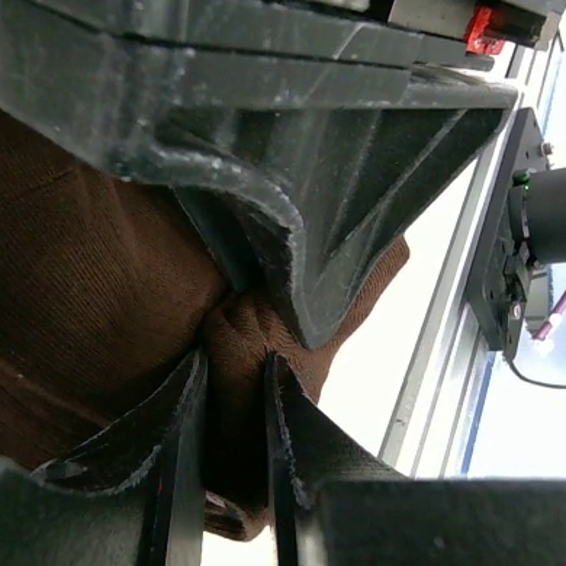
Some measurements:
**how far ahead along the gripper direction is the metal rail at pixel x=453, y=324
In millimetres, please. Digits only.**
105

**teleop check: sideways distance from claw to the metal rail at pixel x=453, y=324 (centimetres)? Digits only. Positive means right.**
+10.8

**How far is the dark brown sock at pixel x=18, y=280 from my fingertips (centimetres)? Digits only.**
6.1

